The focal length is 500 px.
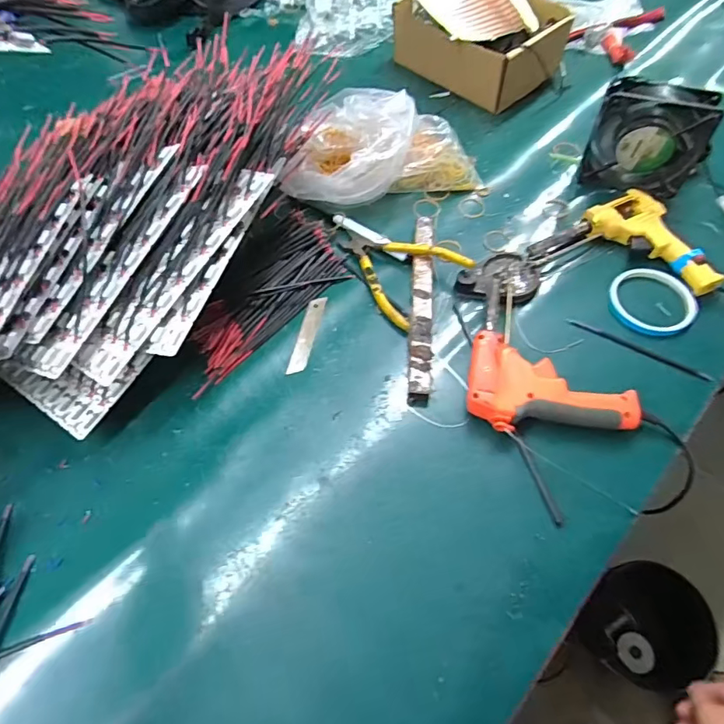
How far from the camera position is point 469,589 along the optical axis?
394 millimetres

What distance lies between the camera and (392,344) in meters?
0.505

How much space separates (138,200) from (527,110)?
0.537 m

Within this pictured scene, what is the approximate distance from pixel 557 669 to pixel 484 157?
91.7cm

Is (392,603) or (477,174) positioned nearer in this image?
(392,603)

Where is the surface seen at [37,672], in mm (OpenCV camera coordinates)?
(-239, 228, 381)

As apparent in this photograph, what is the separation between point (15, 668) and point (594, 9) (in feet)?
3.630

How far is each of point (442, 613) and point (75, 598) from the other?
0.289 metres

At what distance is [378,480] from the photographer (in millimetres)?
442

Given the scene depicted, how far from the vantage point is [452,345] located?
509 millimetres

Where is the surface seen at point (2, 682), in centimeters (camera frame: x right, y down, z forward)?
(-26.1, 23.2, 37.7)

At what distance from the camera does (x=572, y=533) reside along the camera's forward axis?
16.13 inches

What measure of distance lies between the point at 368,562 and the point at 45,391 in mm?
342

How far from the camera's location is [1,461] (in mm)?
454

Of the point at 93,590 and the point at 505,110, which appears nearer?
the point at 93,590

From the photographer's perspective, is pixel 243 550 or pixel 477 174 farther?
pixel 477 174

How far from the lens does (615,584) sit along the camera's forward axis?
0.965 metres

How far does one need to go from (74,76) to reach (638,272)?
0.964 metres

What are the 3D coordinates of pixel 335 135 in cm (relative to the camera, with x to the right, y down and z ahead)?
(-3.3, -28.1, 60.6)

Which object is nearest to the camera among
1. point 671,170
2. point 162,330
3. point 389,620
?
point 389,620

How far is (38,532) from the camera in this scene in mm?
430

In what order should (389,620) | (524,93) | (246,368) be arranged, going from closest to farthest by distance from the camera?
(389,620) → (246,368) → (524,93)

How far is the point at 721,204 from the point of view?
0.556 m
